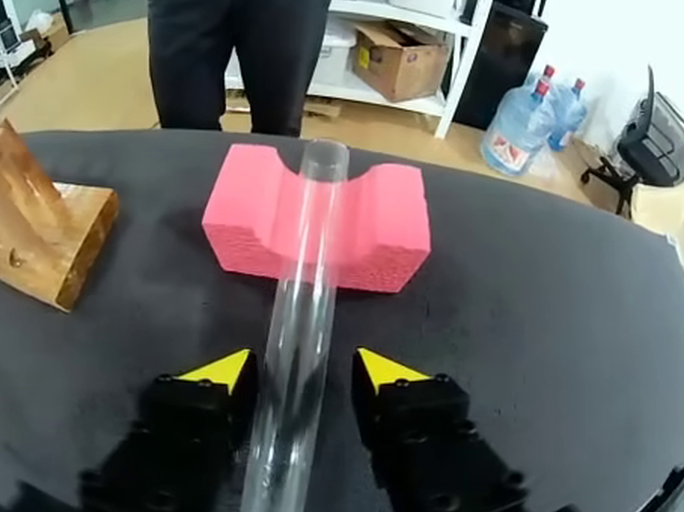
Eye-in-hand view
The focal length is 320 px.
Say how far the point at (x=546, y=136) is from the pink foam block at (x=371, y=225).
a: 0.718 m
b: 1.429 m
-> b: 1.429 m
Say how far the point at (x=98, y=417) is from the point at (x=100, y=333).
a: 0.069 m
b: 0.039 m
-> b: 0.039 m
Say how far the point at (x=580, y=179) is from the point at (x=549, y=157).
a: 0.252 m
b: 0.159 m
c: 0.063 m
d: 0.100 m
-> a: 0.252 m
